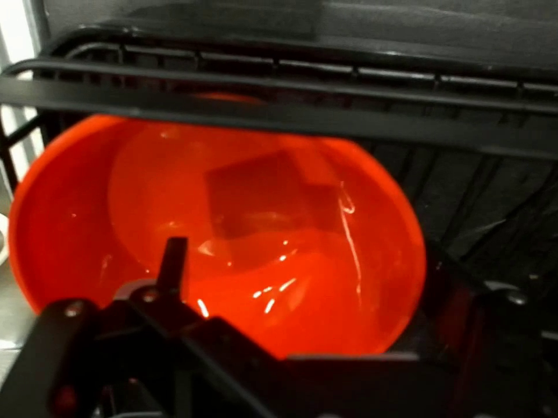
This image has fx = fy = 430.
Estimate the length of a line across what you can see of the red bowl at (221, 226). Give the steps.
True size ≈ 13.2 cm
Opposite edges: (9, 218), (424, 259)
Apparent size = √((424 − 9)² + (259 − 218)²) = 417 px
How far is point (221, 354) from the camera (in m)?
0.086
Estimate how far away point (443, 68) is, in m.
0.147
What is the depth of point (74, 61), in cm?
12.4
